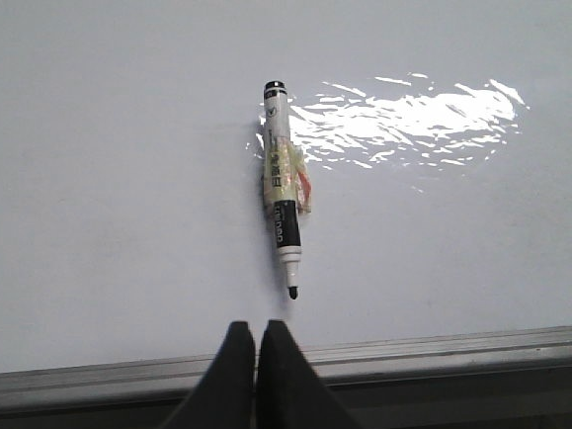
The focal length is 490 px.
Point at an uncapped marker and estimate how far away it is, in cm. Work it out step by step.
Position in the image: (282, 193)
Opposite edges: (275, 81), (286, 278)
Apparent size = √((286 − 275)² + (278 − 81)²) = 197 px
Real size ≈ 12.3 cm
Depth = focal length × real size / apparent size = 490 × 12.3 / 197 = 30.6 cm
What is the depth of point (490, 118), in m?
0.334
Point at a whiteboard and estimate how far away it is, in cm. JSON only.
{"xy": [89, 197], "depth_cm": 31.1}
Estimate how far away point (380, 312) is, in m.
0.291
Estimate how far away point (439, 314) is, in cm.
29.1
